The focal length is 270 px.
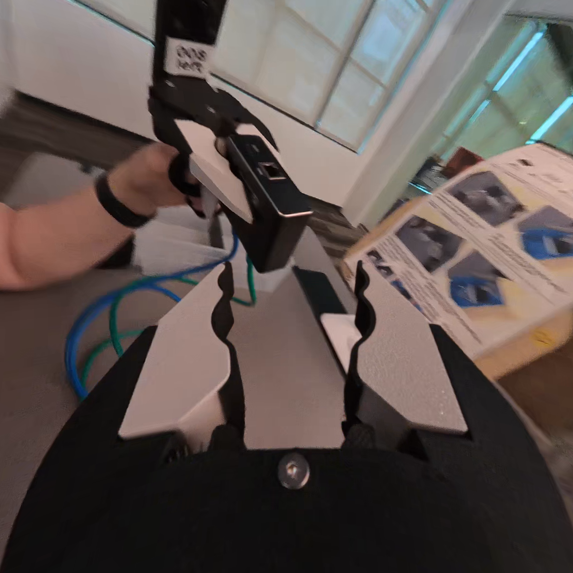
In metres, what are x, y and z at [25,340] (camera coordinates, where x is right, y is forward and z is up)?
(-0.327, 0.351, -0.067)

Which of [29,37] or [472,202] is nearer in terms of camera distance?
[472,202]

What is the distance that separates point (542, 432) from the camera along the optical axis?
78.62 inches

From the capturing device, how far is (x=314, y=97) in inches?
109.57

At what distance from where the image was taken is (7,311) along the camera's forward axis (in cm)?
36.6

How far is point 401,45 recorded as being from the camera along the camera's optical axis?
8.822ft

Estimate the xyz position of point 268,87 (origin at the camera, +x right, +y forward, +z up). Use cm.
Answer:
(-17.2, 259.5, 195.3)

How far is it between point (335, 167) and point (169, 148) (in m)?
3.49

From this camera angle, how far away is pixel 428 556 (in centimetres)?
4.0

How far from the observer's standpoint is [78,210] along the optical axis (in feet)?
1.09

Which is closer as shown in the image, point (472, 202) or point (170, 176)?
point (170, 176)

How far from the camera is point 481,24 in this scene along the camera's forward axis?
7.932 feet

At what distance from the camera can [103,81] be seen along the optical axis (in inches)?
85.54

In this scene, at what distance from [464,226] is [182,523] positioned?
0.54 meters

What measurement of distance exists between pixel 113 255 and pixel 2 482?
12.99 inches

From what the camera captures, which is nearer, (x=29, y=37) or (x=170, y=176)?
(x=170, y=176)

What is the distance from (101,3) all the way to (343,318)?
283.0cm

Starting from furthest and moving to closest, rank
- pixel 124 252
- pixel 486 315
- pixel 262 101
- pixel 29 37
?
pixel 262 101 → pixel 29 37 → pixel 124 252 → pixel 486 315

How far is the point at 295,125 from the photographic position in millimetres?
2858

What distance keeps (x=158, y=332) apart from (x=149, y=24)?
3.00 meters

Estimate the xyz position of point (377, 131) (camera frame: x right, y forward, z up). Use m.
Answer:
(1.114, 3.184, 1.897)

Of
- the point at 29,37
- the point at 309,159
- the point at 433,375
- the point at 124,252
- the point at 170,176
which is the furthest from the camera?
the point at 309,159

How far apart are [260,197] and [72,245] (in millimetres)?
310
